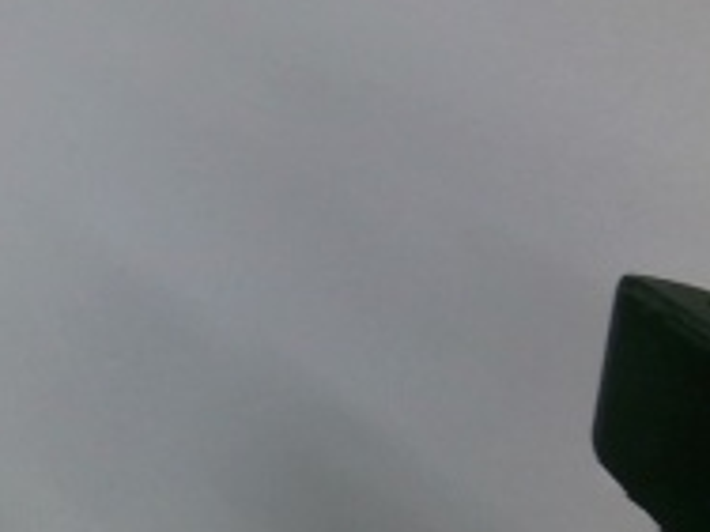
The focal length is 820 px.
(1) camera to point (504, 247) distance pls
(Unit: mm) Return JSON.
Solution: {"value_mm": 179}
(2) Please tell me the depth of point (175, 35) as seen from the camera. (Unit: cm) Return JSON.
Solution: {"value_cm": 19.5}
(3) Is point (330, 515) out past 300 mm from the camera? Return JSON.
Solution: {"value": false}
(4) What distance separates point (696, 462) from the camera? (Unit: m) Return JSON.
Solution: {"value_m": 0.092}
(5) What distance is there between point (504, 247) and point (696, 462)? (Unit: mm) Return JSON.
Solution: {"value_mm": 91}
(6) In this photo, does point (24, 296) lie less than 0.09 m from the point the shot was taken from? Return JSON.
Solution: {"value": false}
